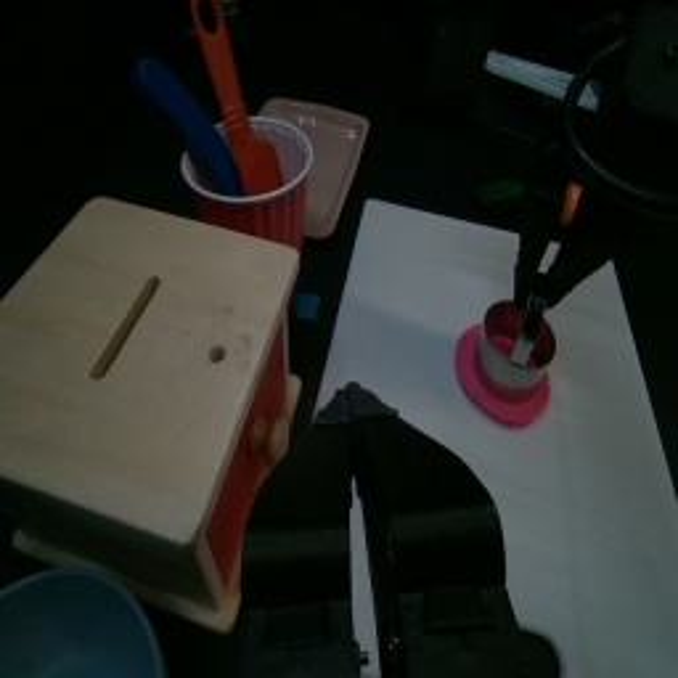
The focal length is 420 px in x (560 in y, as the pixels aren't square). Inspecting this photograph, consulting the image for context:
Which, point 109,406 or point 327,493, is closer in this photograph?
point 327,493

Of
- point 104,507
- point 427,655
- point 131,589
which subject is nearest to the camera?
point 427,655

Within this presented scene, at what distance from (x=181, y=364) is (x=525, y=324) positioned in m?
0.225

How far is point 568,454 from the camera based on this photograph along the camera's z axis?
0.317 m

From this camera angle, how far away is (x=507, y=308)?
314mm

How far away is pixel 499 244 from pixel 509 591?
1.364ft

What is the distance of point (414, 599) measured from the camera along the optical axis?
0.072 m

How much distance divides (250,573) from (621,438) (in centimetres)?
35.2

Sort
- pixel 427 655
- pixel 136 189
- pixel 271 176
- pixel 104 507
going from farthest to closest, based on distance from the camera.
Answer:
pixel 136 189
pixel 271 176
pixel 104 507
pixel 427 655

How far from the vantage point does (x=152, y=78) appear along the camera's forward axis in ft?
0.914

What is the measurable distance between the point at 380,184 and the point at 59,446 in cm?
40.0

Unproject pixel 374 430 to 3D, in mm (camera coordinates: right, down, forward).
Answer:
(9, 18, 107)

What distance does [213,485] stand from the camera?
7.03 inches

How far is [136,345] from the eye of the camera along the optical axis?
21.6 cm

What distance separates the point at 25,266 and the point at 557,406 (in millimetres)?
500

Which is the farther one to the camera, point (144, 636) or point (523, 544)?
point (523, 544)

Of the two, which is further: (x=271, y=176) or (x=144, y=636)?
(x=271, y=176)

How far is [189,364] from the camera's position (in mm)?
211

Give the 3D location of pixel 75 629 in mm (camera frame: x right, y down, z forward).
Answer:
(-146, 120, 226)

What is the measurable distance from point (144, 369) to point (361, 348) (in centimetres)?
19.5

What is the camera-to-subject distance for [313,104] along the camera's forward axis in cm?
57.8

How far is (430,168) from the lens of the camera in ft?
1.708

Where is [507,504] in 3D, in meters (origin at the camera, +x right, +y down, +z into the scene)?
(0.120, 0.088, 0.293)
